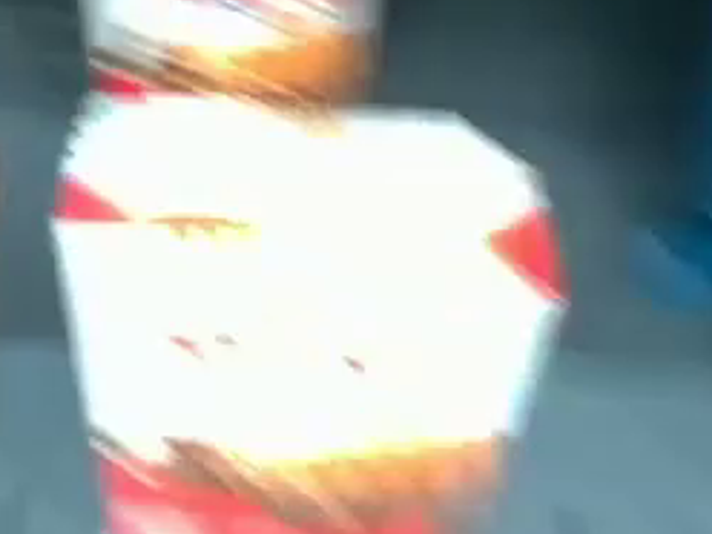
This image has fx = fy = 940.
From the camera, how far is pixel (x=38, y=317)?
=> 15.0 in
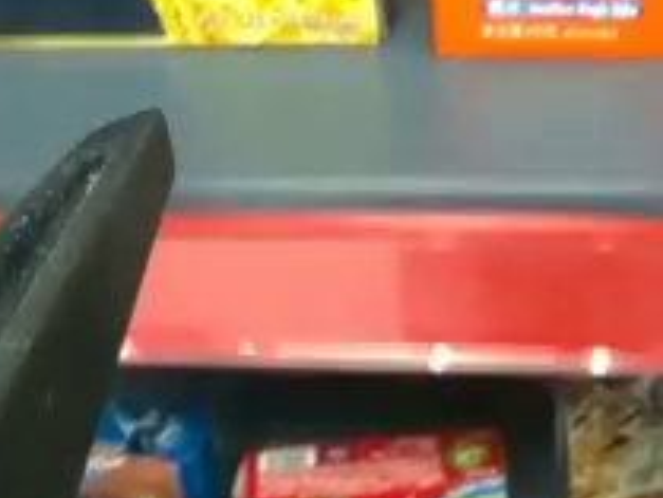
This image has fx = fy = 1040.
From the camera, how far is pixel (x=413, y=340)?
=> 11.2 in
